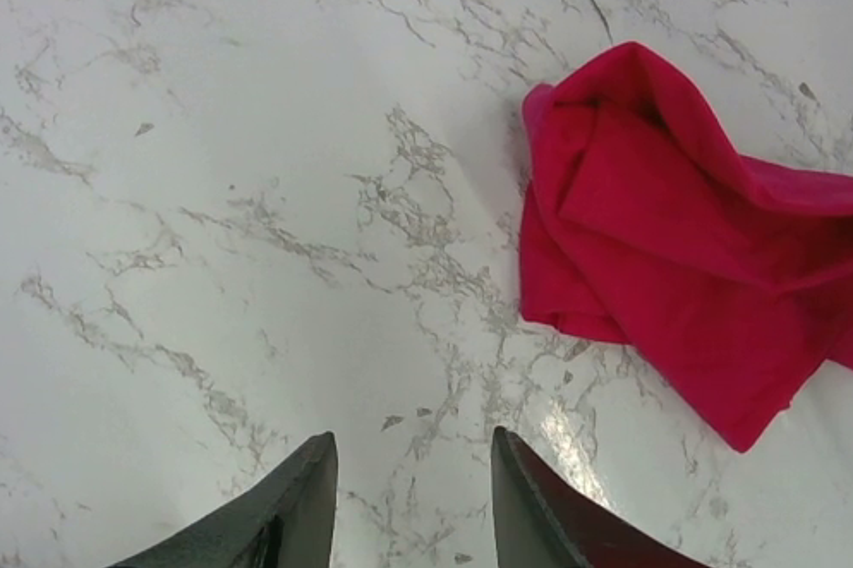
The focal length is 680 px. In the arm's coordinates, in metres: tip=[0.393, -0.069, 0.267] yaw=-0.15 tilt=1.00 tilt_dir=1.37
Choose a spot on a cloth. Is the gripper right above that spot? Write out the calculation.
Cloth: at (745, 271)
Spot straight below the gripper: (378, 447)
Error right in the image ≈ 0.191 m
Error up in the image ≈ 0.092 m
Image right, in the arm's axes = (cos(yaw), sin(yaw)) = (cos(-0.15), sin(-0.15)) = (0.989, -0.149)
Image up, in the arm's axes = (-sin(yaw), cos(yaw)) = (0.149, 0.989)
Move = error right · image right + error up · image up = 0.191 · (0.989, -0.149) + 0.092 · (0.149, 0.989) = (0.203, 0.063) m
Target = tip + move = (0.393, -0.069) + (0.203, 0.063) = (0.596, -0.006) m
Distance to move = √(0.203² + 0.063²) = 0.213 m
Lined up (within 0.02 m)? 0.213 ≥ 0.02, so no
